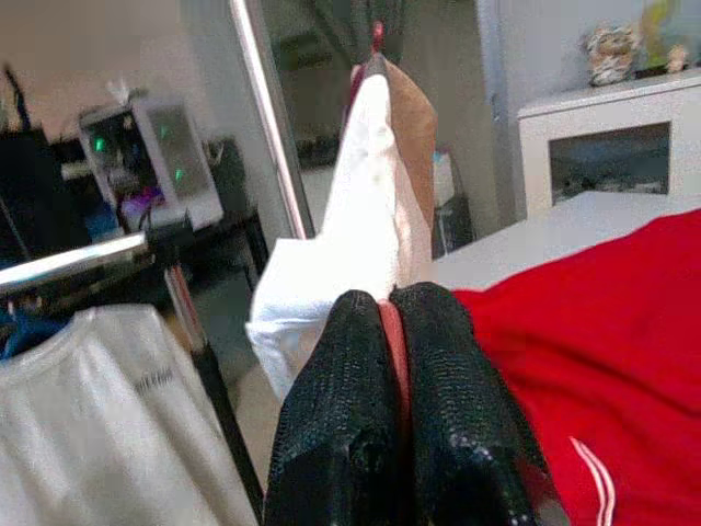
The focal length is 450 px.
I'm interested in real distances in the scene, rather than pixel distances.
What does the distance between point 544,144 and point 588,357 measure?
2.647 ft

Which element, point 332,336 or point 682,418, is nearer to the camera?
point 332,336

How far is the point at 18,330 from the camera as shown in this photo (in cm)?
50.9

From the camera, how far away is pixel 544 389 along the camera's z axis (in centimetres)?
37.7

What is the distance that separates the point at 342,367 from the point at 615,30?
1.489 meters

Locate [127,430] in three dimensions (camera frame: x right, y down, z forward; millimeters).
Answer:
(-302, 232, 589)

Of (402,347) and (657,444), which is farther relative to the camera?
(657,444)

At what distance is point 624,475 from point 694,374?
0.463 ft

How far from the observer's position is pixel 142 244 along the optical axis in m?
0.531

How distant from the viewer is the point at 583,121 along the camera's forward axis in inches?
39.79

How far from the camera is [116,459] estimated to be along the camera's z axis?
0.573 m

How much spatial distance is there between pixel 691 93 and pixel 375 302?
3.683ft

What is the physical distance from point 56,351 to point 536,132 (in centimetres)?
106.1

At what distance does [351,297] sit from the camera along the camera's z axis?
0.090 m

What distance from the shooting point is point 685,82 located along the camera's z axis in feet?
2.960

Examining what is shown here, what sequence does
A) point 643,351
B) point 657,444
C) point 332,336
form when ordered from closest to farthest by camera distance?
point 332,336 → point 657,444 → point 643,351

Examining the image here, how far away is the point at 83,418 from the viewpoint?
555 millimetres

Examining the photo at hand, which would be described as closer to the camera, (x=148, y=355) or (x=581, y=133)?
(x=148, y=355)

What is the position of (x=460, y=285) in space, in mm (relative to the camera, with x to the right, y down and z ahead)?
(161, 40, 646)

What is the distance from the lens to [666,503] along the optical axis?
0.851ft

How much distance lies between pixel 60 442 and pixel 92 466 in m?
0.051

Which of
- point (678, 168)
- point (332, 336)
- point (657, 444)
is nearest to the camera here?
point (332, 336)

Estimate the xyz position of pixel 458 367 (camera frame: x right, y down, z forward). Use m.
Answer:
(0.016, 0.016, 0.065)
